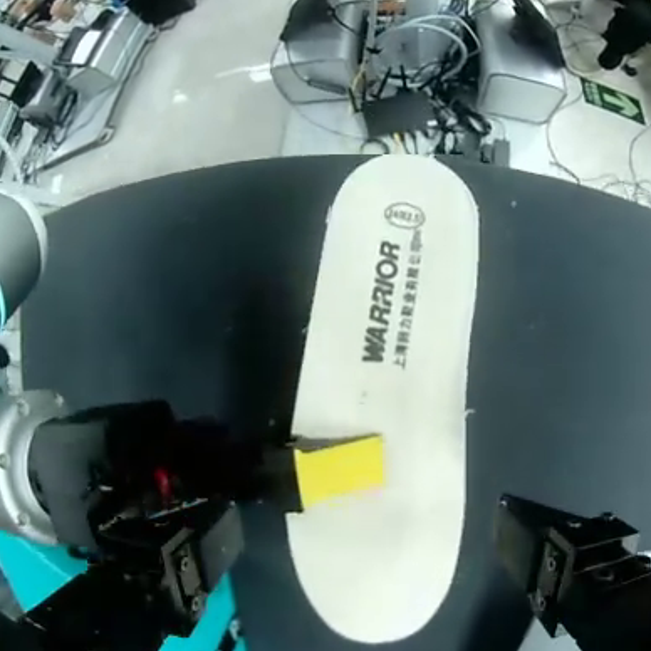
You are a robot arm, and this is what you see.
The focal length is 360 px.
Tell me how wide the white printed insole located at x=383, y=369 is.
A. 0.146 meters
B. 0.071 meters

B

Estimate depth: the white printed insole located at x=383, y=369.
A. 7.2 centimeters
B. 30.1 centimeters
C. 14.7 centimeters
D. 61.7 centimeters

C

